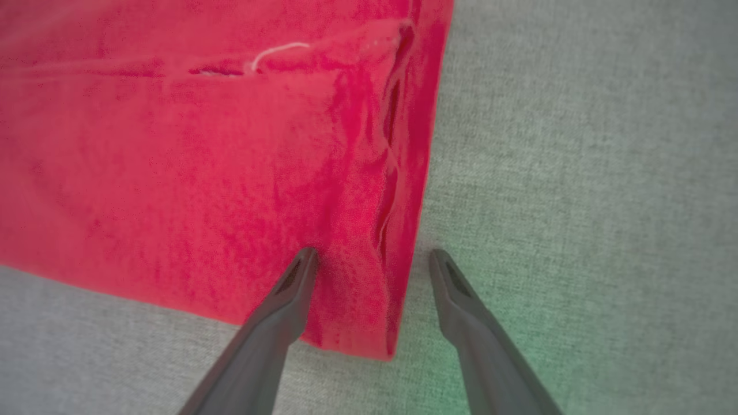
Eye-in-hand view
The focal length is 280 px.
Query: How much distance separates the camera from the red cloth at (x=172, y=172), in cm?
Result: It's about 10.8 centimetres away.
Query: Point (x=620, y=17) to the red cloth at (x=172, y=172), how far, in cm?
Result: I get 17.4 centimetres.
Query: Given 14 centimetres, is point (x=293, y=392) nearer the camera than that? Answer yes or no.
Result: Yes
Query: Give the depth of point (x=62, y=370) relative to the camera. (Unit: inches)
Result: 4.6 inches, roughly.
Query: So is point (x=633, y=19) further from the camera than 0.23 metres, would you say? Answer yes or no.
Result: No
